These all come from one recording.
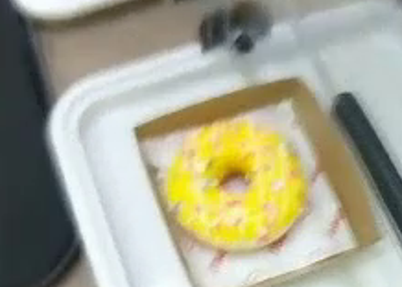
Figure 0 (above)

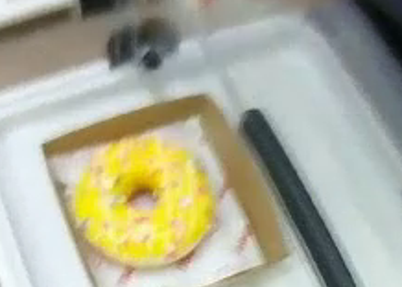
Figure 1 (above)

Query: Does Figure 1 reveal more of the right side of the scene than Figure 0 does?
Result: yes
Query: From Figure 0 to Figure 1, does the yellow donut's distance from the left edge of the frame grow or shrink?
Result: shrink
